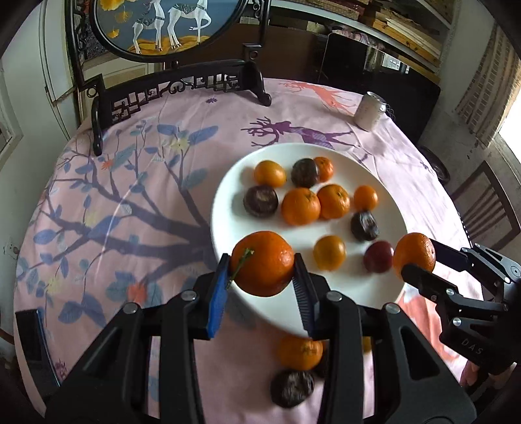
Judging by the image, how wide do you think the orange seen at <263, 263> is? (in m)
0.036 m
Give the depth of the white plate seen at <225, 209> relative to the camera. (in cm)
21.5 cm
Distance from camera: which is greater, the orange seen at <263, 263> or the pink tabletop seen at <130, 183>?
The pink tabletop
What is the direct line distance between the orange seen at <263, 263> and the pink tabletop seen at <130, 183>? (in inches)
9.8 in
